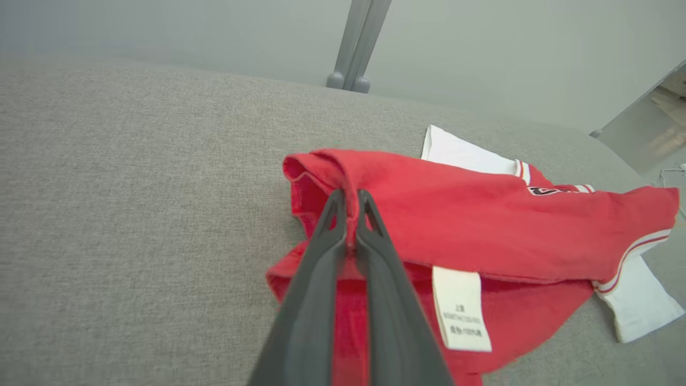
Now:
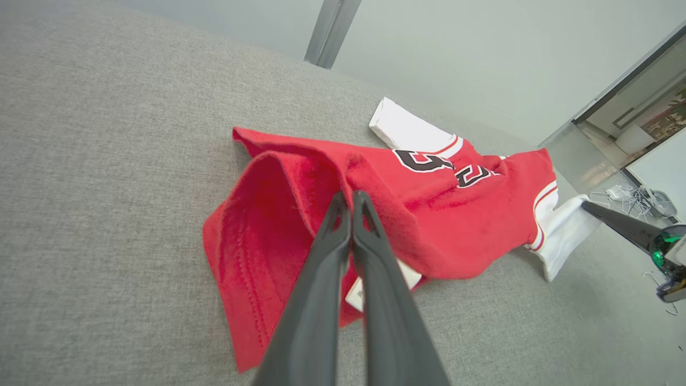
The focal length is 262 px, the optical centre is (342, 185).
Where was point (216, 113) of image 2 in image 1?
[249, 200]
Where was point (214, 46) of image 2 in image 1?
[239, 100]
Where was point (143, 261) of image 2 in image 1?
out of view
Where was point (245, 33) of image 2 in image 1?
[269, 51]
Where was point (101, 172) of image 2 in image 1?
[134, 317]
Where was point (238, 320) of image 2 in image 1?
out of view
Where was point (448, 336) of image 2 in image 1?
out of view
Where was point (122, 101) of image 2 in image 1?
[148, 208]
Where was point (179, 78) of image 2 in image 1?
[205, 160]
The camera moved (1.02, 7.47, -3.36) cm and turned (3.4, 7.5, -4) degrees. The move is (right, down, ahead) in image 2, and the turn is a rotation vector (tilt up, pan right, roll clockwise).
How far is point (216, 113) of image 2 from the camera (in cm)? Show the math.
Match in image 1: (249, 200)
Lens distortion: small
Without the rotation = (249, 200) rotated by (-3.4, -7.5, 4) degrees = (206, 209)
Disparity in y = 209 - 113 = 96 px
Pixels from centre = 209 - 185 = 24 px
Depth = (focal length * move down - pixels from centre * move ahead) / disparity = (262 * 7.47 - 24 * (-3.36)) / 96 = (1957.14 - (-80.64)) / 96 = 2037.78 / 96 = 21.2 cm
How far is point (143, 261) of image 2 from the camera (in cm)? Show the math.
Match in image 1: out of view, so can't triangulate
Depth: about 12.9 cm
